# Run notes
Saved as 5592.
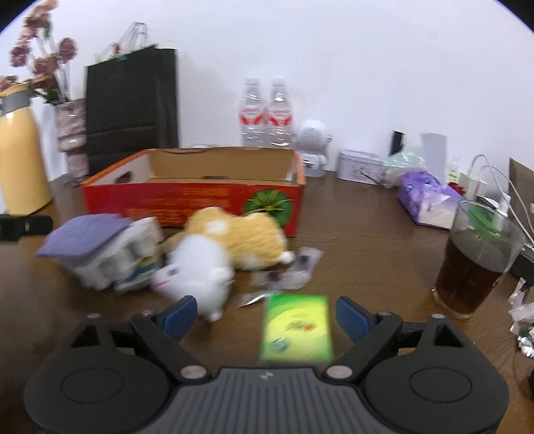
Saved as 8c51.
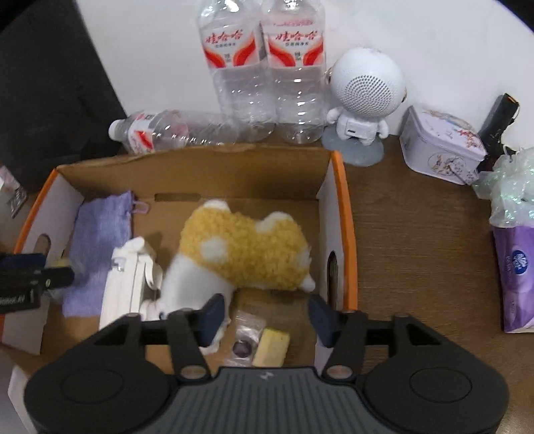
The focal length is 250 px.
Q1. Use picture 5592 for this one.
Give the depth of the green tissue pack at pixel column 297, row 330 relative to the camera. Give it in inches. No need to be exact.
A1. 7

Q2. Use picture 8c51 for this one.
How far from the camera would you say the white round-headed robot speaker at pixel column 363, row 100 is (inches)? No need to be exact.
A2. 8

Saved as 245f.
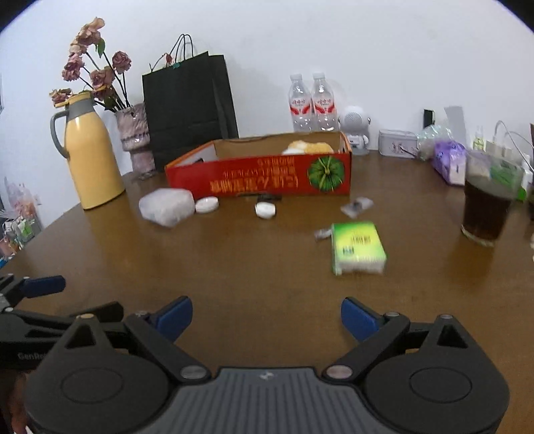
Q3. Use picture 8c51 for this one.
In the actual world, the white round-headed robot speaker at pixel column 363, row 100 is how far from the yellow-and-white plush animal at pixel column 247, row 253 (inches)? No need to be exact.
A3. 7

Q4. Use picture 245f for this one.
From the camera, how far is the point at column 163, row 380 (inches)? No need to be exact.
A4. 2

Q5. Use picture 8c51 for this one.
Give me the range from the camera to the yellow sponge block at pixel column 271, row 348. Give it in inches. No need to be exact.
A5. 7

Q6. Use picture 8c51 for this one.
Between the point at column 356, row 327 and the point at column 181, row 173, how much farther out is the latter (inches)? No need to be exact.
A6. 6

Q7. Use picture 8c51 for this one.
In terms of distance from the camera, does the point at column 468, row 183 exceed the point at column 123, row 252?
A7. Yes

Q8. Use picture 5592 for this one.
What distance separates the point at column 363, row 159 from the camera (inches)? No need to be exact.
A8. 21

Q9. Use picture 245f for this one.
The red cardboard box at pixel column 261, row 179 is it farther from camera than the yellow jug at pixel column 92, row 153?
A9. No

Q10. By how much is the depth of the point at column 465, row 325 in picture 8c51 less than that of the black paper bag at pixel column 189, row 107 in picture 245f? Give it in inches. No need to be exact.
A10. 16

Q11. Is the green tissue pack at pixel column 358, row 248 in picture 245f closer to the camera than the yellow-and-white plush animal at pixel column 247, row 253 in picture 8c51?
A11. No

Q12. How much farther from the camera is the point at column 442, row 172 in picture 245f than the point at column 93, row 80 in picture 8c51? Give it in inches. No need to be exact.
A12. 7

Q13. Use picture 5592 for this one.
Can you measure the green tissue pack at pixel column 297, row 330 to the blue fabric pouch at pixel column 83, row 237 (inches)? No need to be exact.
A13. 9

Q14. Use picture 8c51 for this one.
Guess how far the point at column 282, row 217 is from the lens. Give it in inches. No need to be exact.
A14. 7

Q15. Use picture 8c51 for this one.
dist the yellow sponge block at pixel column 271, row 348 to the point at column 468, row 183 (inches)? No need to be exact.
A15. 13

